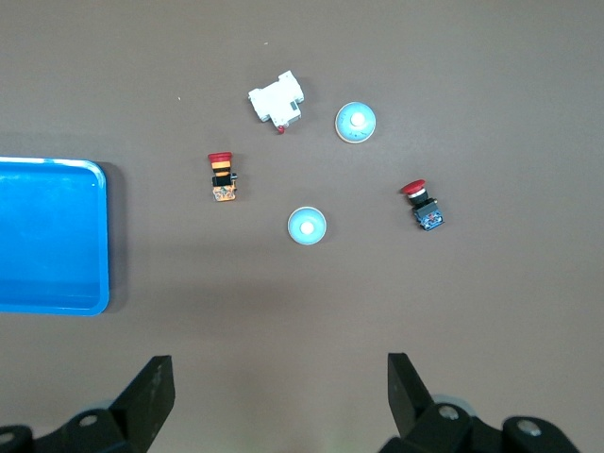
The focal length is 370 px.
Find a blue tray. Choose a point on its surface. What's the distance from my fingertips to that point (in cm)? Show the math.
Where the fingertips would meet: at (280, 360), depth: about 16.4 cm
Blue tray: at (53, 198), depth: about 62.1 cm
Forward = object depth - fingertip depth = 62.1 - 16.4 = 45.7 cm
Right of the fingertips: about -41.9 cm
Down from the fingertips: about -11.0 cm
Distance = sqrt(forward^2 + right^2 + down^2) = sqrt(45.7^2 + (-41.9)^2 + (-11.0)^2) = 63.0 cm
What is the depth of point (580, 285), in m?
0.612
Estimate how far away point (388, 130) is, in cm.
59.3
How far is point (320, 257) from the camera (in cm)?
62.3
